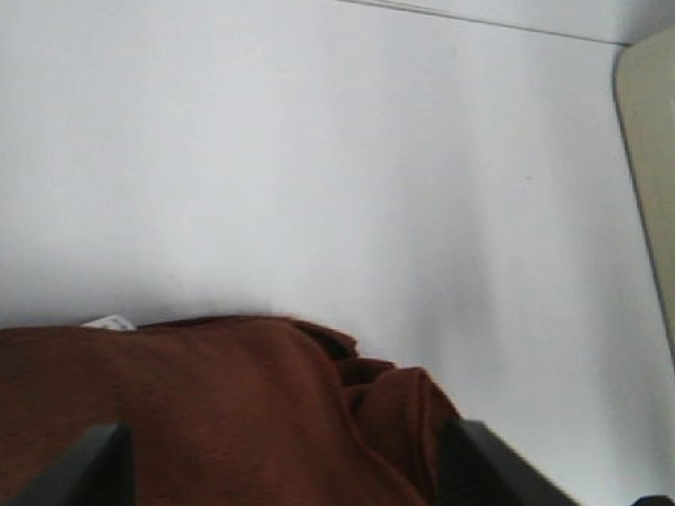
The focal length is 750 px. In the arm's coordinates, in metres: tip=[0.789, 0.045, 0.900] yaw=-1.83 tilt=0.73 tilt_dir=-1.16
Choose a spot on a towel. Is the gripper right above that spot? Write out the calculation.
Towel: at (209, 448)
Spot straight below the gripper: (5, 396)
Offset right in the picture ≈ 0.067 m
Offset up in the picture ≈ -0.020 m
Picture right, in the arm's axes = (cos(yaw), sin(yaw)) = (cos(-1.83), sin(-1.83)) = (-0.256, -0.967)
Picture up, in the arm's axes = (-sin(yaw), cos(yaw)) = (0.967, -0.256)
Move = offset right × picture right + offset up × picture up = 0.067 × (-0.256, -0.967) + (-0.020) × (0.967, -0.256) = (-0.036, -0.060) m
New position = tip + move = (0.789, 0.045) + (-0.036, -0.060) = (0.753, -0.015) m
Distance to move = √((-0.036)² + (-0.060)²) = 0.070 m
Lined up (within 0.02 m)? 0.070 ≥ 0.02, so no
